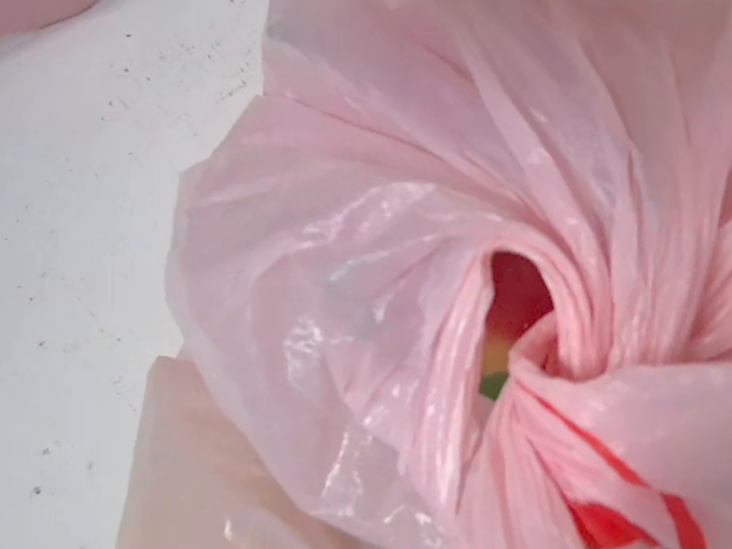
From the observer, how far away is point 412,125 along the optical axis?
0.12 m

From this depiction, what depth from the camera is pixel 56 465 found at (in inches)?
10.37

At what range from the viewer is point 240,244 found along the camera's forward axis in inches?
5.48

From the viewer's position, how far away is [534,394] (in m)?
0.10

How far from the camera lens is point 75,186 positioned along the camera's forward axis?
0.30 m

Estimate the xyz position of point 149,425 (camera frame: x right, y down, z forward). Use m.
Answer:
(-0.062, 0.045, 0.257)

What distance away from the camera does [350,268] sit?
124mm

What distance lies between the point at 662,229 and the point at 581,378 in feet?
0.08

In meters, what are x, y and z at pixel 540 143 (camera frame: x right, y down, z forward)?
(0.026, -0.018, 0.107)

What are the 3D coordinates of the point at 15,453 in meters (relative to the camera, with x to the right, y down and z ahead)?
(-0.101, 0.053, 0.268)

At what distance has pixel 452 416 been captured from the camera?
0.11 m

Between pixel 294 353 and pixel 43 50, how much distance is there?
0.799 feet

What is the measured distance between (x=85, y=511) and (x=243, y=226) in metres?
0.15

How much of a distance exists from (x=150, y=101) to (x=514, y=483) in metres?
0.25

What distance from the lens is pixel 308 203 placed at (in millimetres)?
130

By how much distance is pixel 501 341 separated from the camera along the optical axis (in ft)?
0.37
